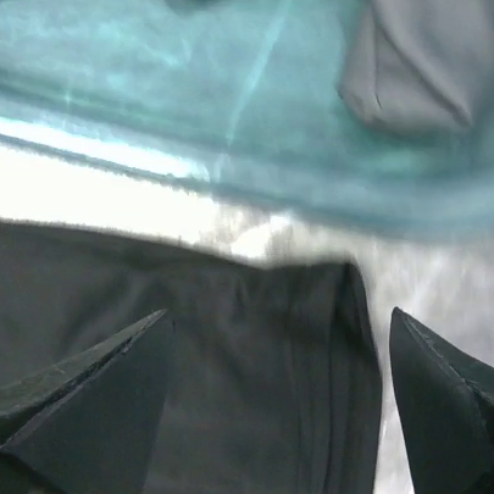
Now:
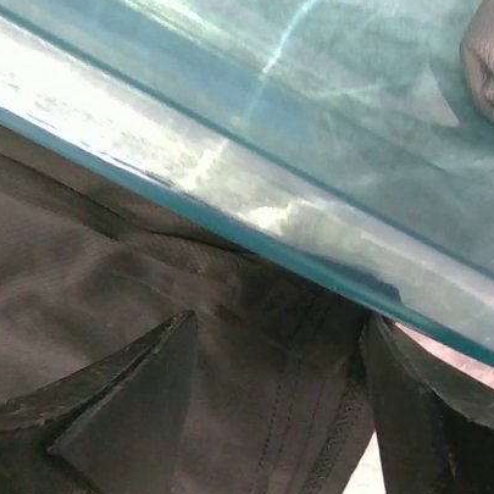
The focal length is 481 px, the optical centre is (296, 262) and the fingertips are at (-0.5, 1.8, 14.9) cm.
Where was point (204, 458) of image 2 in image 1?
[251, 454]
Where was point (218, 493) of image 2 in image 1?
[272, 488]
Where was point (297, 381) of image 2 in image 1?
[307, 361]
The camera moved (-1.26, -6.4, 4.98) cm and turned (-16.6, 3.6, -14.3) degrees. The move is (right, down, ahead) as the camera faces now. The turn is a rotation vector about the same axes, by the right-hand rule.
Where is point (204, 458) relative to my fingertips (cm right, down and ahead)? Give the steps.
Match in image 1: (251, 454)
Lens distortion: small
Corrected for the turn = (251, 454) rotated by (16.6, -3.6, 14.3) degrees = (197, 288)
Shift in y = 288 - 458 = -170 px
Pixels from centre = 288 - 262 = 26 px
Depth = (focal length * move down - pixels from centre * move ahead) / shift = (481 * (-6.4) - 26 * 4.98) / (-170) = (-3078.4 - 129.48) / (-170) = -3207.88 / (-170) = 18.9 cm
Right of the camera = (x - centre x) * depth / focal length = (204 - 296) * 18.9 / 481 = -3.6 cm
Down from the camera = (y - centre y) * depth / focal length = (458 - 262) * 18.9 / 481 = 7.7 cm
Offset = (right, down, depth) - fingertips = (-3.6, 7.7, 18.9) - (-0.5, 1.8, 14.9) = (-3.1, 5.9, 4.0) cm
Would closing now pinch that exact spot? no
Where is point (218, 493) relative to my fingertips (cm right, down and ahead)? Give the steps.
Match in image 1: (272, 488)
Lens distortion: small
Corrected for the turn = (272, 488) rotated by (16.6, -3.6, 14.3) degrees = (210, 322)
Shift in y = 322 - 493 = -171 px
Pixels from centre = 322 - 262 = 60 px
Depth = (focal length * move down - pixels from centre * move ahead) / shift = (481 * (-6.4) - 60 * 4.98) / (-171) = (-3078.4 - 298.8) / (-171) = -3377.2 / (-171) = 19.7 cm
Right of the camera = (x - centre x) * depth / focal length = (218 - 296) * 19.7 / 481 = -3.2 cm
Down from the camera = (y - centre y) * depth / focal length = (493 - 262) * 19.7 / 481 = 9.5 cm
Offset = (right, down, depth) - fingertips = (-3.2, 9.5, 19.7) - (-0.5, 1.8, 14.9) = (-2.7, 7.7, 4.8) cm
Would closing now pinch that exact spot? no
